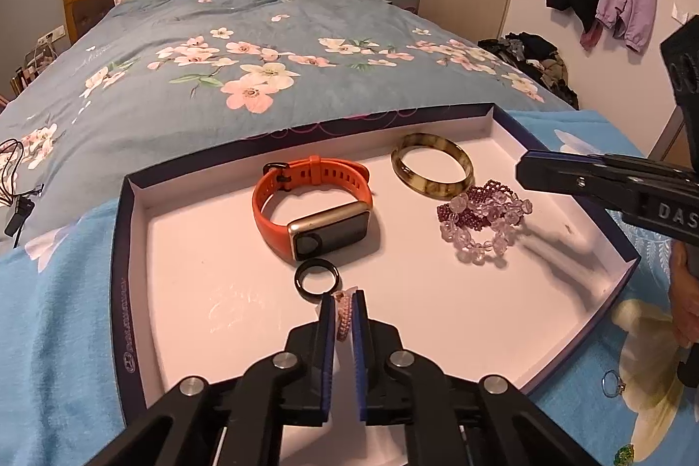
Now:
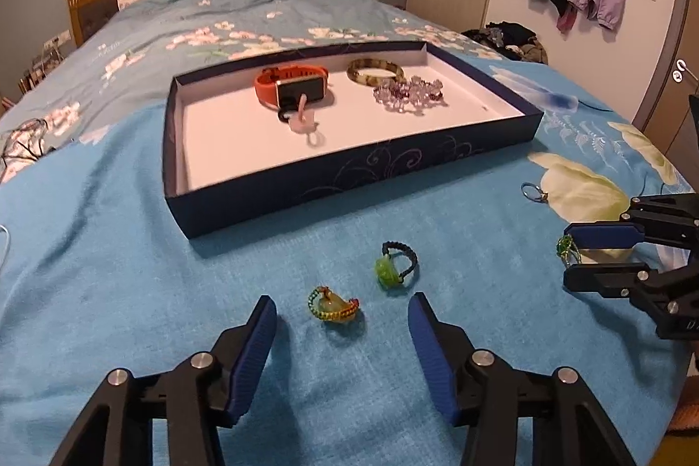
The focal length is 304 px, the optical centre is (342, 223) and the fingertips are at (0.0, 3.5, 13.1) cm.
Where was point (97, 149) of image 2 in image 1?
[42, 286]
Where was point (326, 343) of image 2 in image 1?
out of view
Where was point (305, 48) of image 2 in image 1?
[330, 117]
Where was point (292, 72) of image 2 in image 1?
[311, 170]
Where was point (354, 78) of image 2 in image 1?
[405, 178]
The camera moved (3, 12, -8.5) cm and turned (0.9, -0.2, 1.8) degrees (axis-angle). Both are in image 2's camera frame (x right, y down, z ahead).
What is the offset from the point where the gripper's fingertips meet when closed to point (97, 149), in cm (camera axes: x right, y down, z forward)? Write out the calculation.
Same point in image 1: (42, 286)
Lens distortion: too large to triangulate
Depth ≈ 20.2 cm
Right of the camera ≈ -22.3 cm
Down from the camera ≈ -6.7 cm
From the fingertips = (right, down, depth) - fingertips = (-22.3, -6.7, 20.2) - (0.0, 3.5, 13.1) = (-22.3, -10.2, 7.1) cm
Is that point where the fingertips would close? no
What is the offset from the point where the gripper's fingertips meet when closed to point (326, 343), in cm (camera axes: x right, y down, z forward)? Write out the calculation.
Same point in image 1: out of view, so can't triangulate
Depth ≈ 12.2 cm
Right of the camera ≈ -0.7 cm
Down from the camera ≈ 5.1 cm
From the fingertips = (right, down, depth) - fingertips = (-0.7, 5.1, 12.2) - (0.0, 3.5, 13.1) = (-0.7, 1.6, -0.9) cm
Is that point where the fingertips would close? maybe
